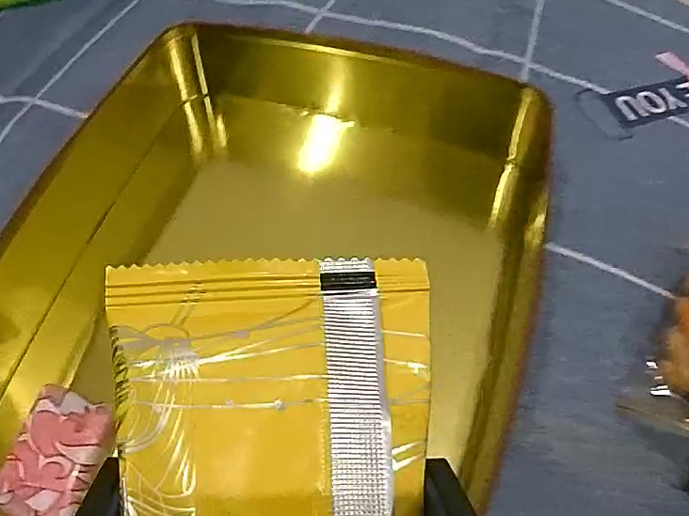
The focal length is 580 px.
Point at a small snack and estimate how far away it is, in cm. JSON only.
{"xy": [50, 465], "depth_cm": 17.3}
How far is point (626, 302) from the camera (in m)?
0.21
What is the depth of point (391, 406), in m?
0.11
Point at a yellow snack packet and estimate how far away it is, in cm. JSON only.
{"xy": [269, 385], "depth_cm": 11.2}
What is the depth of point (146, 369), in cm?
11.3
